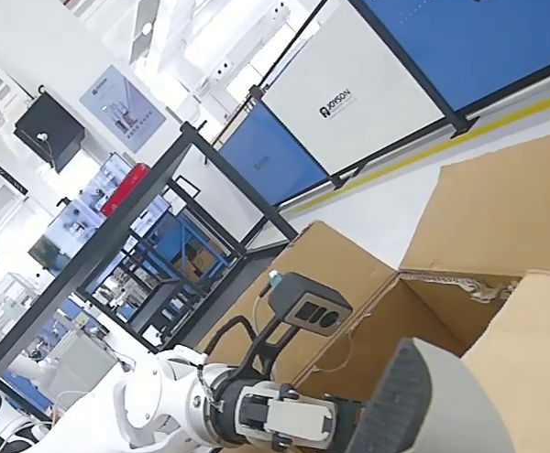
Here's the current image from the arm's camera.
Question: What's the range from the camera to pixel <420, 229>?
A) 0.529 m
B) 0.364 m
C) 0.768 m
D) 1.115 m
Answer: A

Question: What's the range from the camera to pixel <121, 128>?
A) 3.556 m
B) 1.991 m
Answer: A

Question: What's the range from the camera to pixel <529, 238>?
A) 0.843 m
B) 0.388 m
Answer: B

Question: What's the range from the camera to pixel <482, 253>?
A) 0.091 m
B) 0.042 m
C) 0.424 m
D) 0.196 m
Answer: C

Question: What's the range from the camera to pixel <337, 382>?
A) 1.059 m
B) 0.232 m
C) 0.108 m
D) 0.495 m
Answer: D

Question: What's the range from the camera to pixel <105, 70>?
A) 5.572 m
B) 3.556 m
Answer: B

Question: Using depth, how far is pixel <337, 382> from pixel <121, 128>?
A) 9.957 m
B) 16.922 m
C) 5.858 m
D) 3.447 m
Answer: D

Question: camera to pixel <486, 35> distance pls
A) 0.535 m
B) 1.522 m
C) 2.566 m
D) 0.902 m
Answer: C

